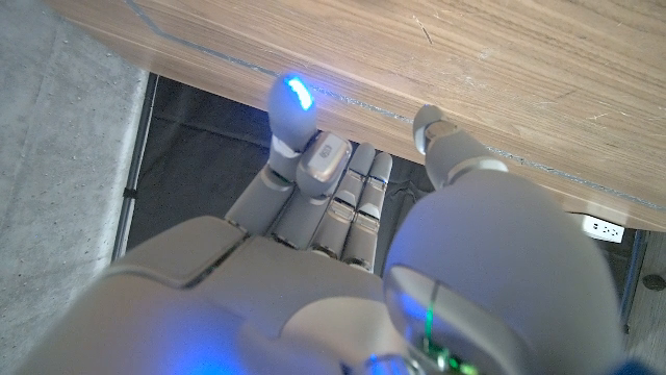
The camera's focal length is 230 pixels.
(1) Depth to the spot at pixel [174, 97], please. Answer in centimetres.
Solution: ~65.4 centimetres.
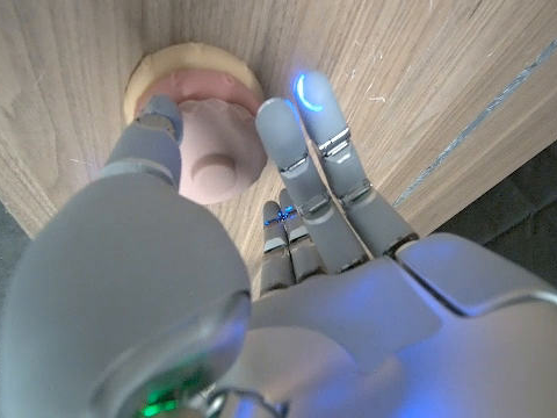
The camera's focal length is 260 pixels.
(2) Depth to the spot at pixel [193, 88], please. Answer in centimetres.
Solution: ~14.1 centimetres.
